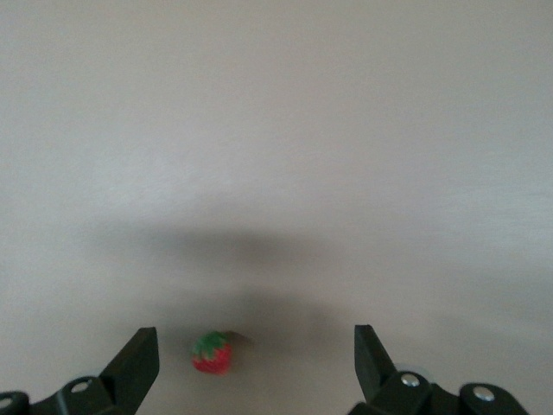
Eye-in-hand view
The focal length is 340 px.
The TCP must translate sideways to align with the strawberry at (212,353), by 1.5 inches left.
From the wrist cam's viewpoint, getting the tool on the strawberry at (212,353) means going down.
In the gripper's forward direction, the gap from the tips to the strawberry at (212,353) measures 3.3 inches.
